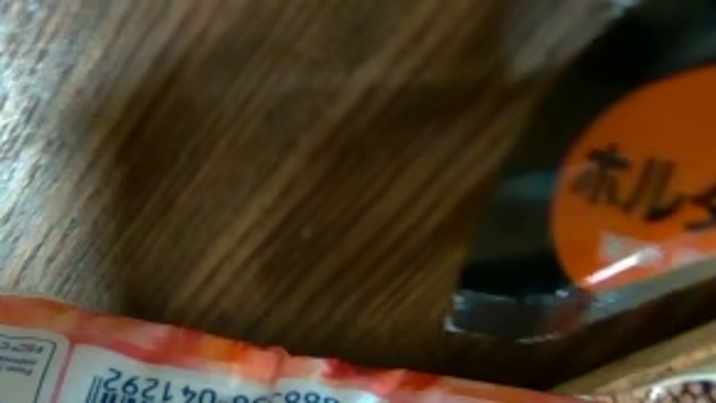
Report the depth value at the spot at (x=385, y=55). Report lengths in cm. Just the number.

9.0

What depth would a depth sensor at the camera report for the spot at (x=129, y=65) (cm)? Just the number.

8.7

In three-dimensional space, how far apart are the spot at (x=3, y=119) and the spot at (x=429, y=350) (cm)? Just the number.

6.4

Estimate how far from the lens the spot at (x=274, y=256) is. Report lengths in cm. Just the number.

10.3

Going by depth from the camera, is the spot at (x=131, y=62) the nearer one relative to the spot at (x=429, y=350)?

Yep.

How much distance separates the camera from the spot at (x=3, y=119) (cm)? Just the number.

8.9

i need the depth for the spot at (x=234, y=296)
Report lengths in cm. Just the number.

10.6

